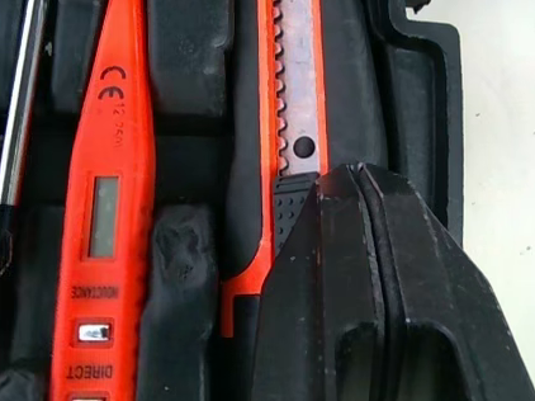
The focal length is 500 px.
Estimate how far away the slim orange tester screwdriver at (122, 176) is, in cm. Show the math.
True span ≈ 1.7 cm
Endpoints: (70, 173), (153, 179)
Span in pixels = √((153 − 70)² + (179 − 173)²) = 83 px
Depth = focal length × true span ÷ span in pixels = 500 × 1.7 ÷ 83 = 10.2 cm
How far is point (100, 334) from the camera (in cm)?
9.7
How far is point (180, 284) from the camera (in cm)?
10.3
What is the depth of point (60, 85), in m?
0.110
